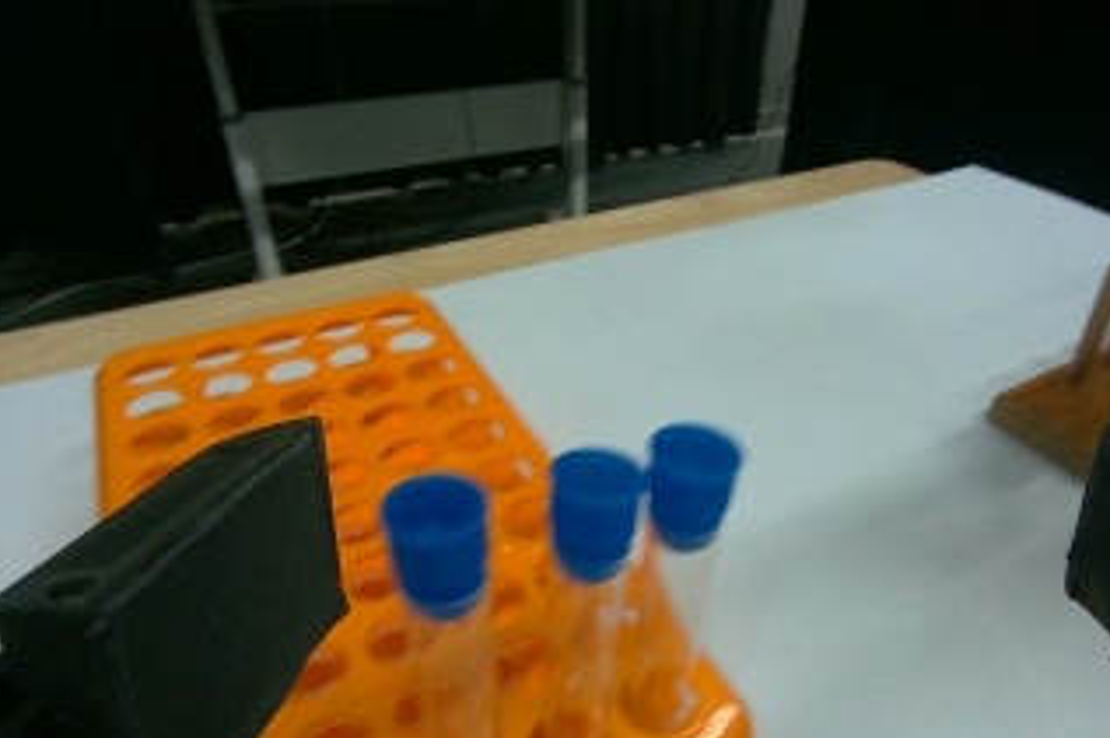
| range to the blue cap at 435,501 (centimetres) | 12 |
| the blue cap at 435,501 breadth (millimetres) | 13 |
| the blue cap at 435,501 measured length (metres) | 0.02 |
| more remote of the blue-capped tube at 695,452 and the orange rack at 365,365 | orange rack |
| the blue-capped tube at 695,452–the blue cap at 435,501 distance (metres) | 0.04 |
